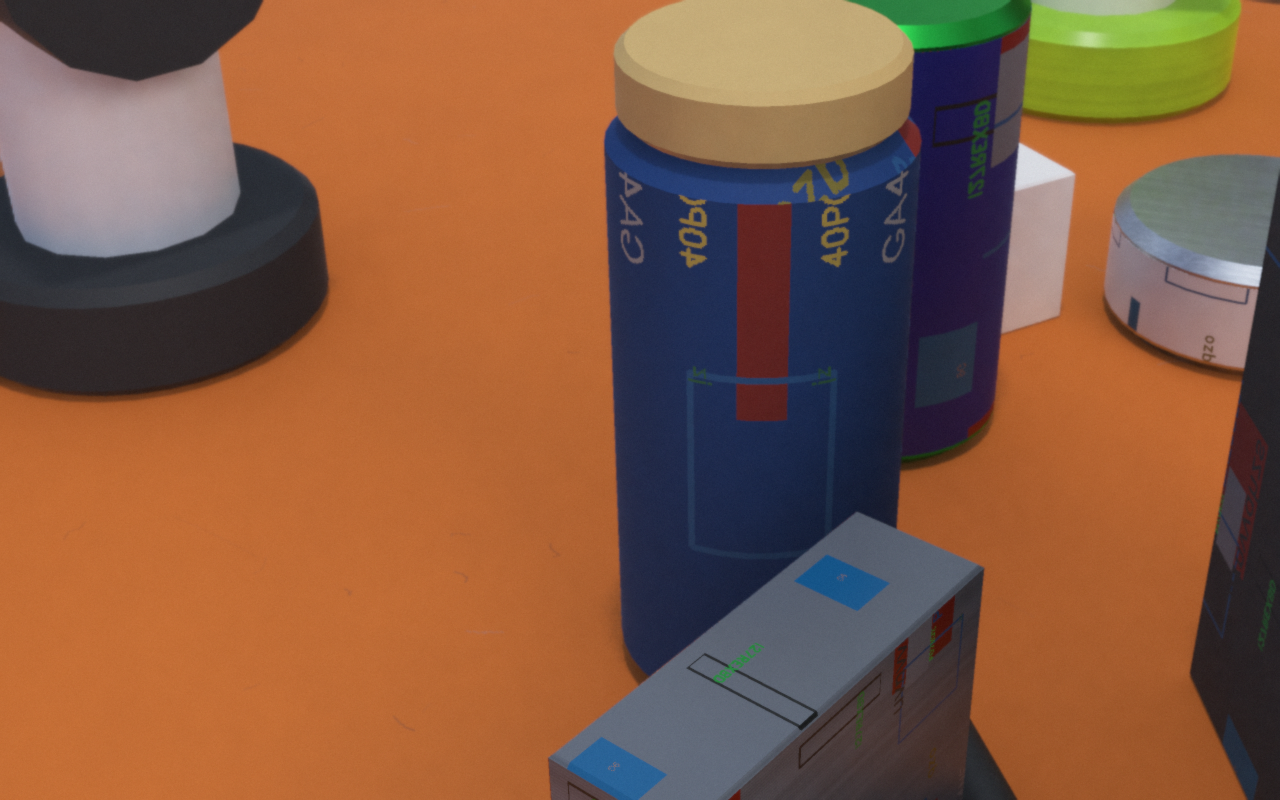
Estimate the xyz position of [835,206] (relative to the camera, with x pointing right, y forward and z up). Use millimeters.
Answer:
(36, 328, 35)

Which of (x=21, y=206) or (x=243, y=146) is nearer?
(x=21, y=206)

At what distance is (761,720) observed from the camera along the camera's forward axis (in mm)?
283

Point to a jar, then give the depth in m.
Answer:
[753, 296], 0.335 m

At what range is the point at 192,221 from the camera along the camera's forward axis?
524mm

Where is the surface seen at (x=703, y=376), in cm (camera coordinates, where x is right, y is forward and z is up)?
(1.2, 34.8, 0.5)

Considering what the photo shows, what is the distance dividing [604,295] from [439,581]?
150 mm

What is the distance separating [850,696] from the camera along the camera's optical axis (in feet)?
0.955

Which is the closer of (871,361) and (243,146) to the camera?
(871,361)

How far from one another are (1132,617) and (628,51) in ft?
0.613

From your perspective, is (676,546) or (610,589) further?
(610,589)

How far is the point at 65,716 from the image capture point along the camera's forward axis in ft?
1.320

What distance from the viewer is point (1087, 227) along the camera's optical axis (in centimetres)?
59.6

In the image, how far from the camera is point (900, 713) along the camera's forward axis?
30.9cm

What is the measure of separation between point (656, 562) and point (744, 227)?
0.085m

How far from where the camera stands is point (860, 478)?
0.365 m

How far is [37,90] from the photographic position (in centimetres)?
49.2

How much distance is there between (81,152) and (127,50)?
0.040 meters
